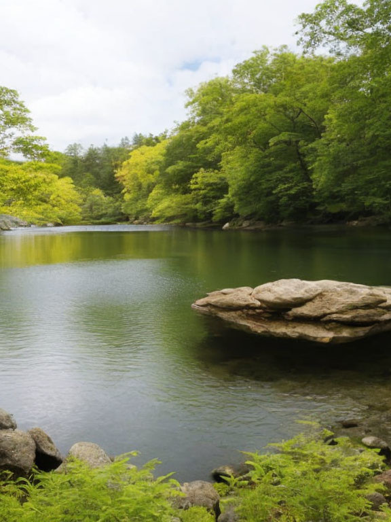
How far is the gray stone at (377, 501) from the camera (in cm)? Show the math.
Endpoints: (371, 492), (381, 507)
Physical size ~ 23.4 cm
Size in pixels = sqrt((381 - 371)**2 + (507 - 492)**2) = 18 px
Focal length ~ 440 px
Distance = focal length * physical size / size in pixels = 440 * 23.4 / 18 = 572.0 cm
